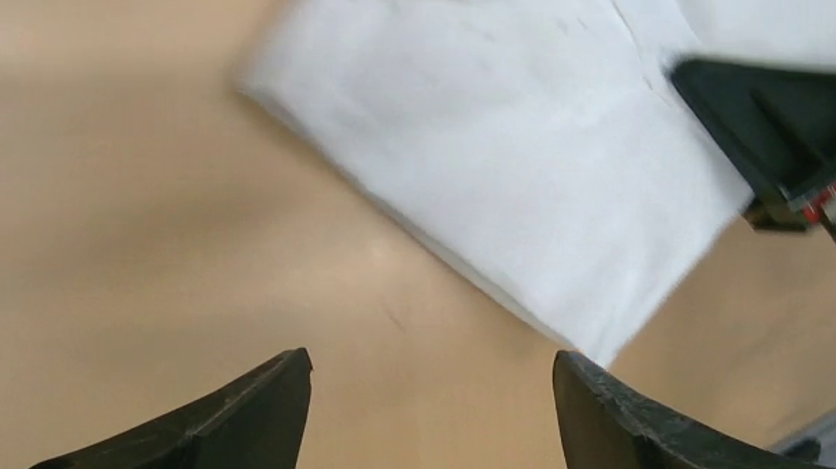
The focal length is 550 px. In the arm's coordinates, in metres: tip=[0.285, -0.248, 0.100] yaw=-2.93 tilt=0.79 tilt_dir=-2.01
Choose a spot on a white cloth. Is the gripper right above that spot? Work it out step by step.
White cloth: at (515, 123)
Spot straight below the gripper: (321, 286)
Gap right in the image ≈ 0.081 m
Gap up in the image ≈ 0.063 m
Image right, in the arm's axes = (cos(yaw), sin(yaw)) = (cos(-2.93), sin(-2.93)) = (-0.978, -0.210)
Image up, in the arm's axes = (-sin(yaw), cos(yaw)) = (0.210, -0.978)
Move = gap right × image right + gap up × image up = 0.081 × (-0.978, -0.210) + 0.063 × (0.210, -0.978) = (-0.066, -0.079) m
Goal = tip + move = (0.285, -0.248) + (-0.066, -0.079) = (0.219, -0.327) m
Length of the move = √((-0.066)² + (-0.079)²) = 0.103 m
Lined up (within 0.02 m)? 0.103 ≥ 0.02, so no
